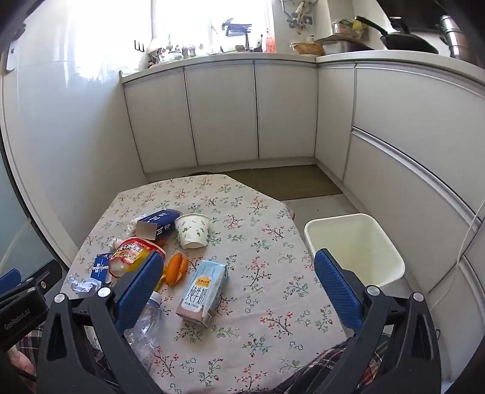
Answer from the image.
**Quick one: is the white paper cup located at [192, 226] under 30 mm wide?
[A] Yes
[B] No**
B

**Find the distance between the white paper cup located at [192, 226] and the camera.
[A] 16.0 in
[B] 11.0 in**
A

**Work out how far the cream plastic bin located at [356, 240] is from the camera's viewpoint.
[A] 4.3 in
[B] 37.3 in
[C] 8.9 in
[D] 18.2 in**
D

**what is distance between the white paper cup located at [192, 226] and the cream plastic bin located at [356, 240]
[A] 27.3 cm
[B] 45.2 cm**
B

